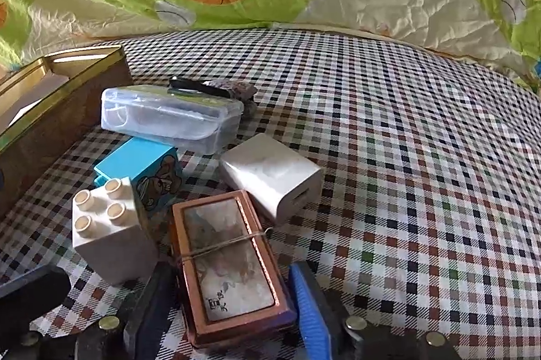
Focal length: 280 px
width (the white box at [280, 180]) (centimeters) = 4.9
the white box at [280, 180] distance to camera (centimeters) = 13.6
